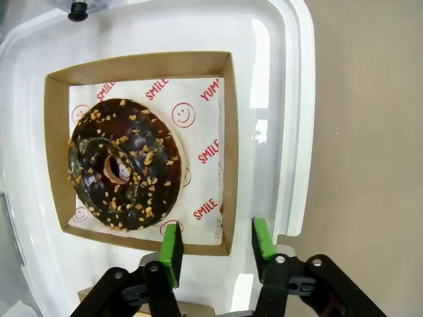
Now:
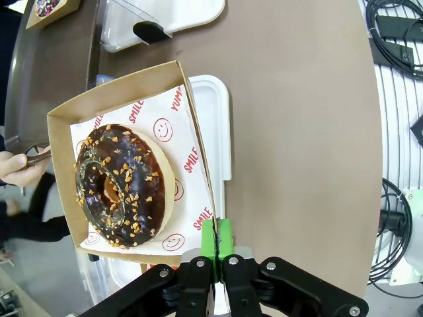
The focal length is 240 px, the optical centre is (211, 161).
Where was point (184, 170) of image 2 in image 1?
moved
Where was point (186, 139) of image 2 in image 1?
moved
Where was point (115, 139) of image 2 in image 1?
moved
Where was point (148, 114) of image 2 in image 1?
moved
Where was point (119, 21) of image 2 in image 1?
out of view
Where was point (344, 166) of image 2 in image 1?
out of view
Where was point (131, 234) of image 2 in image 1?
moved
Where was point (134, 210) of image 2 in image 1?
moved
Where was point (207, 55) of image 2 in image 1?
out of view
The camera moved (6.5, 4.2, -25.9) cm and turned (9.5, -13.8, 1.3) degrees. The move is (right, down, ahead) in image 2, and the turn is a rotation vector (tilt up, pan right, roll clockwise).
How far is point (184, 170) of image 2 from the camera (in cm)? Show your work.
In image 1: it moved, so can't triangulate
Estimated depth ≈ 17.5 cm
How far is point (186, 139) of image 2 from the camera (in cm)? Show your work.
In image 1: it moved, so can't triangulate
Estimated depth ≈ 17.3 cm
